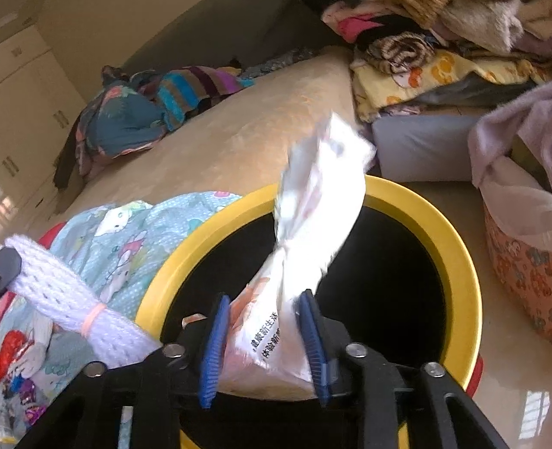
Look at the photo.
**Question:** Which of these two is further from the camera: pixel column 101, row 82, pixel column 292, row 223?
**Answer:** pixel column 101, row 82

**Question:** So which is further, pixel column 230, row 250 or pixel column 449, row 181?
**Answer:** pixel column 449, row 181

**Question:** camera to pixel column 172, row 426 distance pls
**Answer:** 1.8 in

